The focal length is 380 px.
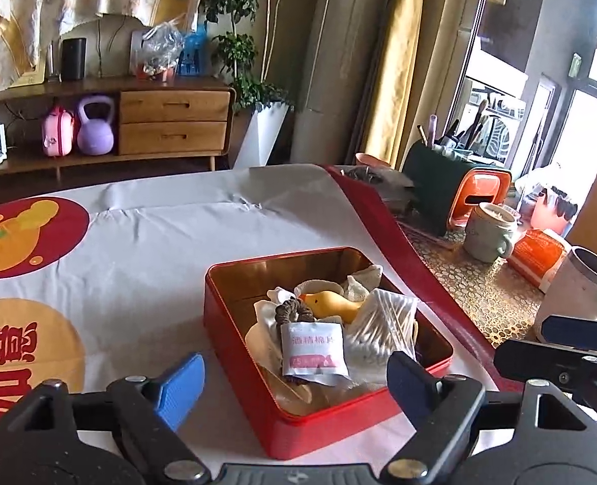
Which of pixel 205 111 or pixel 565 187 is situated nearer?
pixel 205 111

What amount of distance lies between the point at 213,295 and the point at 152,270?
0.147 m

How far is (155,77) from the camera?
1.554 meters

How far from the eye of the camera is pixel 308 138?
191.8 cm

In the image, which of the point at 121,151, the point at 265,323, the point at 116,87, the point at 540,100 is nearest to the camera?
the point at 265,323

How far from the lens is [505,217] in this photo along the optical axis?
621 mm

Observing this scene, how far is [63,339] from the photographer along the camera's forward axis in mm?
314

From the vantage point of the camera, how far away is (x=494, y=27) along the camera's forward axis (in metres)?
2.023

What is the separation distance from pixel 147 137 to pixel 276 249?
131.4cm

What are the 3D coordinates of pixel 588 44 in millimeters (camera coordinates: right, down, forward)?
(2213, -1567, 1986)

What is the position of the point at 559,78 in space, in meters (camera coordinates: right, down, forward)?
(1.926, -1.256, 2.140)

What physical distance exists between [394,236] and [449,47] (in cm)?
147.7

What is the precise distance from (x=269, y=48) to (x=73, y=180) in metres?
1.143

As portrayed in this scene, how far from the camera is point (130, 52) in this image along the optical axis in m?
1.605

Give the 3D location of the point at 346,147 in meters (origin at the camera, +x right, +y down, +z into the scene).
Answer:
(0.247, -0.497, 1.941)

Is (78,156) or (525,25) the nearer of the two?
(78,156)

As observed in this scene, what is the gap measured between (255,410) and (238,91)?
64.30 inches

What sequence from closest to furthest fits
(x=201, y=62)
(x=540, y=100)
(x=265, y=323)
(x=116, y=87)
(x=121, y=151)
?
(x=265, y=323), (x=116, y=87), (x=121, y=151), (x=201, y=62), (x=540, y=100)

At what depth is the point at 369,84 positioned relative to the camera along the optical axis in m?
1.698

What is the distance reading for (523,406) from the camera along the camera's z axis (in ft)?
0.241

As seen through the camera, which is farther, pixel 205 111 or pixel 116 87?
pixel 205 111

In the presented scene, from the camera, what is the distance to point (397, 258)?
21.32 inches

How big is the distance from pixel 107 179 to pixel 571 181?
3161 millimetres
